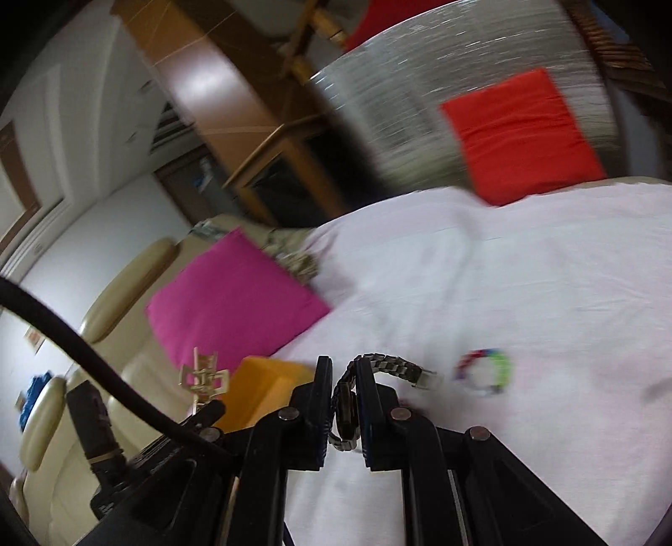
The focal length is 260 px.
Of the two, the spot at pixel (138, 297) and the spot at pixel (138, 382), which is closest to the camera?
spot at pixel (138, 382)
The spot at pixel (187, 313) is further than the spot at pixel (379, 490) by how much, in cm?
31.6
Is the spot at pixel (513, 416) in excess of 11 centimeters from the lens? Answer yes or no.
Yes
